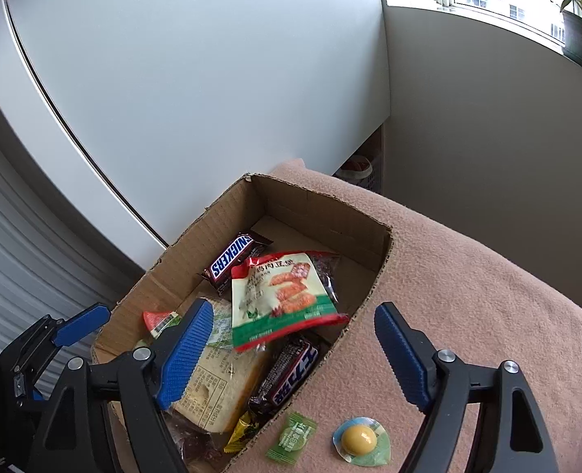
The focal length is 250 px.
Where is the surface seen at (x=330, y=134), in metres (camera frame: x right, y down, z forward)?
(0.074, -0.190, 0.438)

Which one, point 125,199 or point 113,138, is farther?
point 125,199

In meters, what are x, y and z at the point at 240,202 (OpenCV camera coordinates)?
(-0.053, -0.035, 0.261)

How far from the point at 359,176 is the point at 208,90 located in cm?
49.5

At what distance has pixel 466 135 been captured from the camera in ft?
1.53

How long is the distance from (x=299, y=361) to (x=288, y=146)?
0.31 meters

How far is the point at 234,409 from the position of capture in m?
0.15

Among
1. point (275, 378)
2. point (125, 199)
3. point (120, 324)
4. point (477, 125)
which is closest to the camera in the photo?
point (275, 378)

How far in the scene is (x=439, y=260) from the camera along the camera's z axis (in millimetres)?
216

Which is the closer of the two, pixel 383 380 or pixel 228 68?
pixel 383 380

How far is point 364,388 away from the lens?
0.558ft

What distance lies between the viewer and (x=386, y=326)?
9.7 cm

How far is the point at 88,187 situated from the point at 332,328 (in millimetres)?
255

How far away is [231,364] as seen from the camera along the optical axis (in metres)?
0.16

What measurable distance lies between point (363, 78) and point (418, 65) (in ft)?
0.52

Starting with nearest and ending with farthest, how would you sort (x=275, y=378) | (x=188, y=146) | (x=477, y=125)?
(x=275, y=378), (x=188, y=146), (x=477, y=125)

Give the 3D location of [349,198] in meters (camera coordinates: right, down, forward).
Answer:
(0.068, -0.043, 0.283)

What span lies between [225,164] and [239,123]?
0.06 meters

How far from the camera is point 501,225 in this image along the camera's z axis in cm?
54.2

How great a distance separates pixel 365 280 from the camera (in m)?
0.22

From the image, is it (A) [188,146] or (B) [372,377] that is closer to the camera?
(B) [372,377]

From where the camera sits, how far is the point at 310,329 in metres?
0.20

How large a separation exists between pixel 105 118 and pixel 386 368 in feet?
1.07
